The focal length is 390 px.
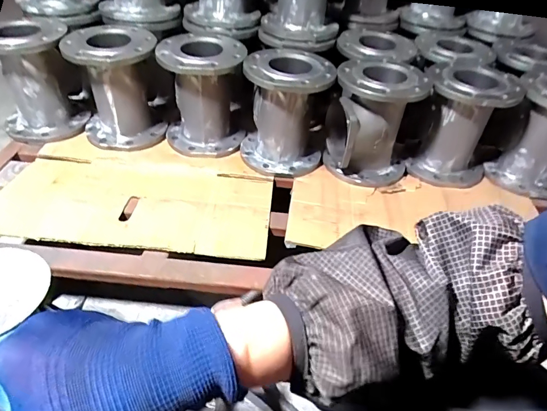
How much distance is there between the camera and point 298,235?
818 mm

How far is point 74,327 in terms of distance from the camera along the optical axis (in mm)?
206

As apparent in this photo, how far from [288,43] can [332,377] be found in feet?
2.72

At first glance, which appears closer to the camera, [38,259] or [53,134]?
[38,259]

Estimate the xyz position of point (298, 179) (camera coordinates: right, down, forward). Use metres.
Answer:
(0.065, -0.067, 1.007)

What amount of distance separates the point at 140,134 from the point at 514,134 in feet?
3.23

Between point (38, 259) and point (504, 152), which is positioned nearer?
point (38, 259)

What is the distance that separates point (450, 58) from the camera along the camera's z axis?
2.931ft

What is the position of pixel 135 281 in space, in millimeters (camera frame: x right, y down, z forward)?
(-269, 149, 762)

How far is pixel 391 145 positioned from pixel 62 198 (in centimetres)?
78.7

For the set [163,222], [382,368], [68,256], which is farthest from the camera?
[163,222]

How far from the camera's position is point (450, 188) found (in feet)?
3.29

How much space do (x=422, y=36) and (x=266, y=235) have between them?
0.64 meters

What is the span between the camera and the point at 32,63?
90.6 centimetres

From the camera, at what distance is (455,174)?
3.307 feet

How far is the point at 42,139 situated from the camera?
3.311ft

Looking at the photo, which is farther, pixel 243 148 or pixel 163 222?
pixel 243 148

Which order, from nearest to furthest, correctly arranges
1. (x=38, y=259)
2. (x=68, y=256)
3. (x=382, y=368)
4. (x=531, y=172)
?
(x=382, y=368) → (x=38, y=259) → (x=68, y=256) → (x=531, y=172)

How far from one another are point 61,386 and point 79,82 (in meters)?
1.13

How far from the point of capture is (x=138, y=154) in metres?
1.01

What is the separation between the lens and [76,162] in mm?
989

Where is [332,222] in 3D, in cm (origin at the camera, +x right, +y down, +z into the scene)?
(13.3, 3.9, 87.0)

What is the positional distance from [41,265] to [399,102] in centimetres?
76.1
